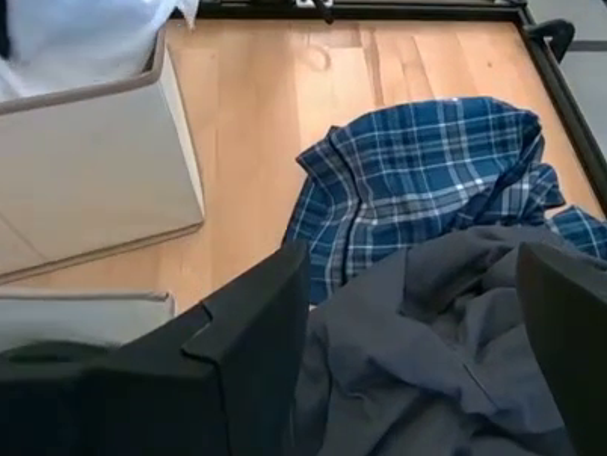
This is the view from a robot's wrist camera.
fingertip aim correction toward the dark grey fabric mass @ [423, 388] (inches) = 1 to the right, 6 down
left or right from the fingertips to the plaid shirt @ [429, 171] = right
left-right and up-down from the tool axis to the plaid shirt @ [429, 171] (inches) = 1 to the right, 3 down
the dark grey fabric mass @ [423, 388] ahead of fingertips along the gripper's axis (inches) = 6
